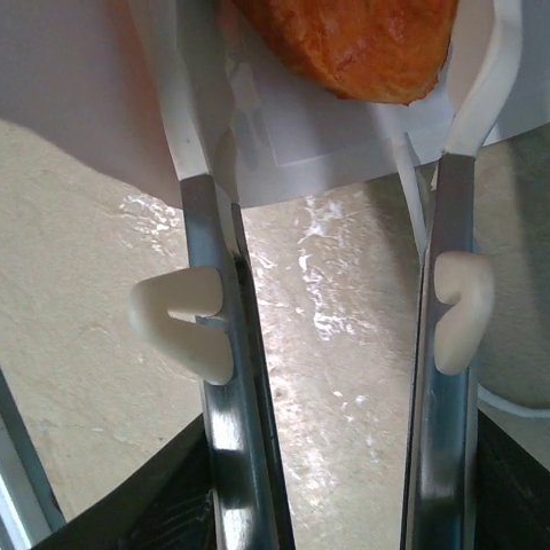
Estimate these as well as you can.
finger alignment to the orange-brown roll at (356, 40) = 0.00 m right, then 0.07 m up.
axial distance tip to the orange-brown roll at (356, 40) = 0.05 m.
